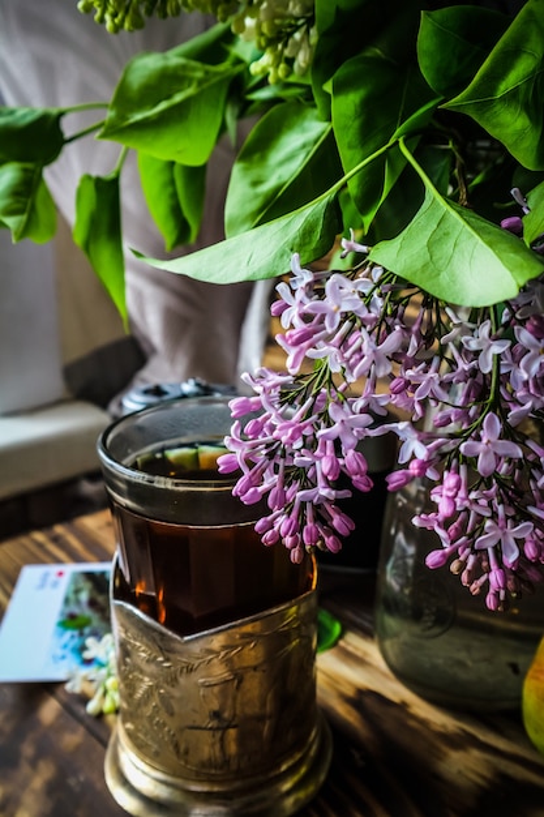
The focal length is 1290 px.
Prompt: Now find how far the brass glass holder at [218, 713] is from the green leaf at [261, 248].
A) 6.6 in B) 10.3 in
Response: A

Prompt: Find the true width of the brass glass holder at [218, 713].
A) 5.5 in B) 22.1 in C) 2.8 in D) 11.1 in
Response: C

Prompt: Need the farther of the green leaf at [261, 248] and the brass glass holder at [218, 713] from the camera.
A) the brass glass holder B) the green leaf
Response: A

